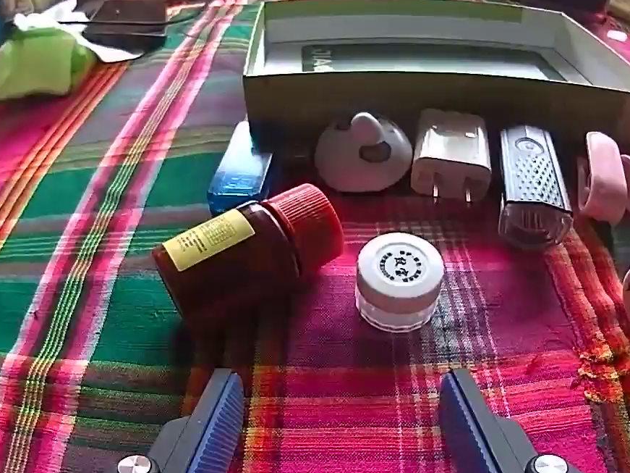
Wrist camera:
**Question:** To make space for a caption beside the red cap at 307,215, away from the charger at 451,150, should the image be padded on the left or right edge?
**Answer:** left

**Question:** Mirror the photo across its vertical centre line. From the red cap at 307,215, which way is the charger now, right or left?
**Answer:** left

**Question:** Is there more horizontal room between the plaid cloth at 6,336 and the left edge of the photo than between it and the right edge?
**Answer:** no

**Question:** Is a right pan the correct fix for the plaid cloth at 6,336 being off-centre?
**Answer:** no

